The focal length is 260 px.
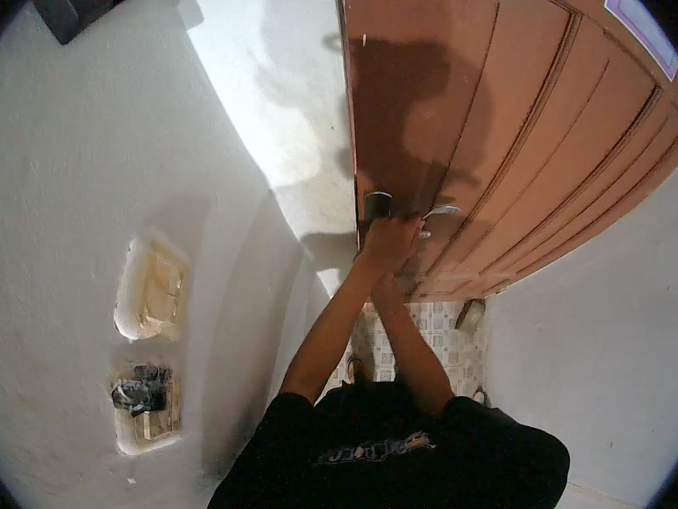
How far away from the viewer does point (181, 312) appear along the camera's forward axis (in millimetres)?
190

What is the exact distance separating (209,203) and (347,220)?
29.9 cm

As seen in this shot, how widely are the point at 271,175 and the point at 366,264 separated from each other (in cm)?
22.0

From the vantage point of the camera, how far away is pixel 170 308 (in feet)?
0.56

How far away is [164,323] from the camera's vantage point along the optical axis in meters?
0.16

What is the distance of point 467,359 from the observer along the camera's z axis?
1263 millimetres

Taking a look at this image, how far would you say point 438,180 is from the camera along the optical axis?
433 millimetres

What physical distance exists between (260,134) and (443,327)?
1.38m

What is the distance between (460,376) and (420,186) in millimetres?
1246

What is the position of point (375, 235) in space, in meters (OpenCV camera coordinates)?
(0.066, -0.035, 0.469)

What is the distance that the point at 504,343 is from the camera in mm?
1014

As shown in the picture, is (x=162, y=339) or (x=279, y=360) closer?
(x=162, y=339)

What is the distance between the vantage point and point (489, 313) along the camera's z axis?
1214 mm

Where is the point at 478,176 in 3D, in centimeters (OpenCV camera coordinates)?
(25.9, -14.3, 41.6)

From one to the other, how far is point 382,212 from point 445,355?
1.15 metres

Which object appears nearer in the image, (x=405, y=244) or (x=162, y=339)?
(x=162, y=339)

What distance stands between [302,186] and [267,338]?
0.26 meters

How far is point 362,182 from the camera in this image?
44.6cm

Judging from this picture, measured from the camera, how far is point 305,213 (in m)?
0.48

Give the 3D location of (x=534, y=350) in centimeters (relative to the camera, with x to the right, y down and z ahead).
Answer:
(82.3, 39.8, 80.7)
